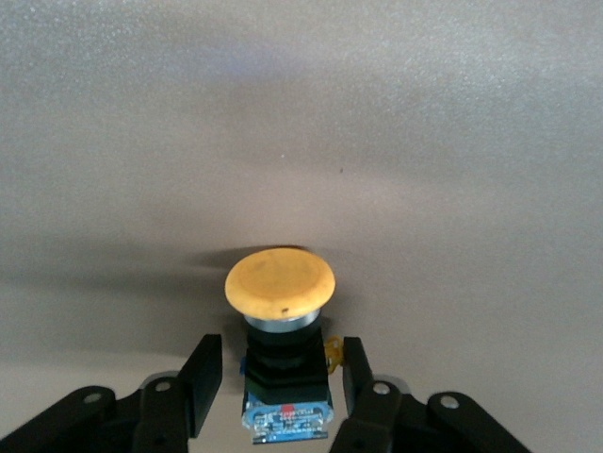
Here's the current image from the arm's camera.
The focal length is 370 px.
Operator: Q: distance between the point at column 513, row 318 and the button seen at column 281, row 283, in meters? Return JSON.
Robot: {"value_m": 0.116}
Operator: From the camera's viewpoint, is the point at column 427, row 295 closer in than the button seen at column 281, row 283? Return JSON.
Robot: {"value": false}
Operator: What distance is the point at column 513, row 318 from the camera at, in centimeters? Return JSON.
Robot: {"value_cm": 16.9}
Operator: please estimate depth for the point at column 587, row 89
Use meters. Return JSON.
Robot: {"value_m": 0.129}
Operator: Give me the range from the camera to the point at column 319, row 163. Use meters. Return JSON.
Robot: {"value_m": 0.134}
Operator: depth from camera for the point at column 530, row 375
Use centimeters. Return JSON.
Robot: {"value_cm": 18.5}
